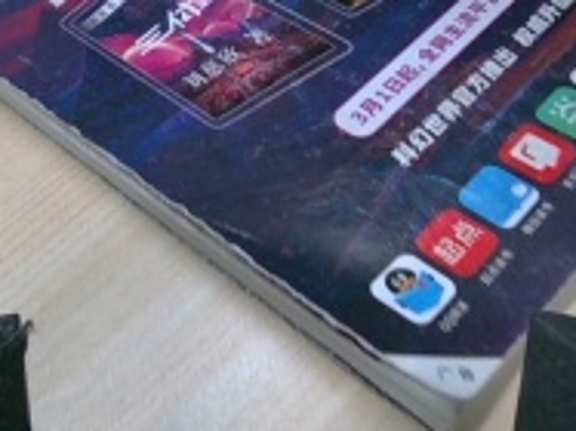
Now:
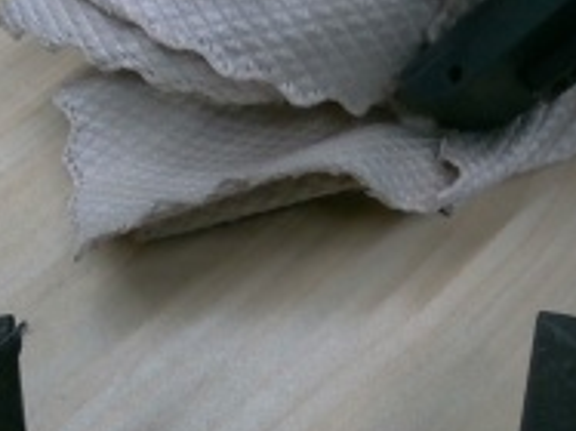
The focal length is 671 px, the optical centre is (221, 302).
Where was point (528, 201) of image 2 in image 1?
hidden
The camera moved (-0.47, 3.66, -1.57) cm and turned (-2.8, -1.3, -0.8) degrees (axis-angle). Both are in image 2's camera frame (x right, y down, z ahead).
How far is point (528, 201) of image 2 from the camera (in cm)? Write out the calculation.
In image 1: hidden, so can't triangulate
Estimated depth: about 13.6 cm
